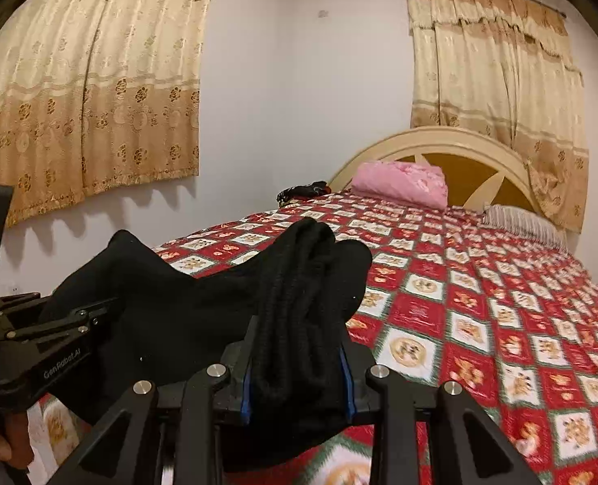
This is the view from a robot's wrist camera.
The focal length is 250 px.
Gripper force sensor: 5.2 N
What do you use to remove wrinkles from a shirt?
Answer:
An iron
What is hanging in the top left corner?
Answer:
It is a beige and tan patterned curtain.
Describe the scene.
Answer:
A gripper is holding up a piece of black fabric in a bedroom. Behind it is a bed with a red and white checkered cover, with a pink item and a striped pillow near the headboard. Patterned beige and tan curtains hang on the pale walls.
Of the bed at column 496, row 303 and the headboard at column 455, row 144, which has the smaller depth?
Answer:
bed
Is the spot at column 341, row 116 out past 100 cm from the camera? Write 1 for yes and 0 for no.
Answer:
1
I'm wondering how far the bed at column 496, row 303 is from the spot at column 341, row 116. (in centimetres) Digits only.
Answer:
179.2
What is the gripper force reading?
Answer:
The gripper force sensor reads 5.2 N.
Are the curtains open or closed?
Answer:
Closed
